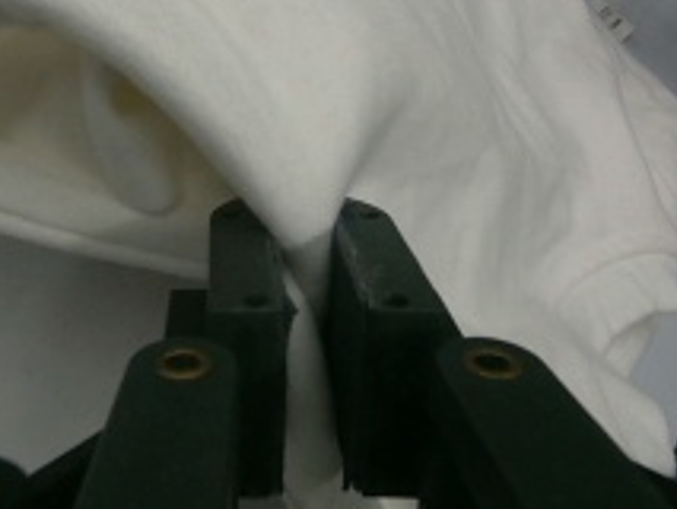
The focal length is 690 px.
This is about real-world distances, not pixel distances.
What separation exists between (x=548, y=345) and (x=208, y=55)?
13.9 centimetres

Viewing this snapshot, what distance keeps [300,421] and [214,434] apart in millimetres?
33

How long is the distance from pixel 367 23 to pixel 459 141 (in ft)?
0.163

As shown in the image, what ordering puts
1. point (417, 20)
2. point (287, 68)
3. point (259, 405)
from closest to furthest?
point (259, 405) < point (287, 68) < point (417, 20)

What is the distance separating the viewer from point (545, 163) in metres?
0.224

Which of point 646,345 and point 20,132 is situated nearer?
point 20,132

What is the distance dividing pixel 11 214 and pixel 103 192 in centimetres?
1.5

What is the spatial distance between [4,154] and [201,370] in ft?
0.180

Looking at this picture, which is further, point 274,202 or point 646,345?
point 646,345

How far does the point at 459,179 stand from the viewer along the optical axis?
0.179 metres

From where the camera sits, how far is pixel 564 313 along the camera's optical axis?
0.692 ft

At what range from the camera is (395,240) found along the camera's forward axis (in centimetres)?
9.6

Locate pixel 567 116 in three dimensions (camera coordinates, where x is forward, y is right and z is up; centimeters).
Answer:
(24.0, 7.5, 4.6)

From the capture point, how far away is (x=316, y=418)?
9.4 centimetres

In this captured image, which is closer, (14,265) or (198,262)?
(198,262)

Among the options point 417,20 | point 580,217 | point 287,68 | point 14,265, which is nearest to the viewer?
point 287,68

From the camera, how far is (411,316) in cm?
7.9

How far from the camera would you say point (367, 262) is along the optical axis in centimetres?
8.9

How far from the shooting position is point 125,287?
5.91 inches

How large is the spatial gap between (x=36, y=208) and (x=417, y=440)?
0.210 feet

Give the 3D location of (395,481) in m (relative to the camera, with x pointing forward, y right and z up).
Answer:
(0.085, 0.006, -0.027)

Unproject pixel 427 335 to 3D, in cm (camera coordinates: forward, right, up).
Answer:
(8.0, 0.9, -0.9)

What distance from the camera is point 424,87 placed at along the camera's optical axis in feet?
0.541
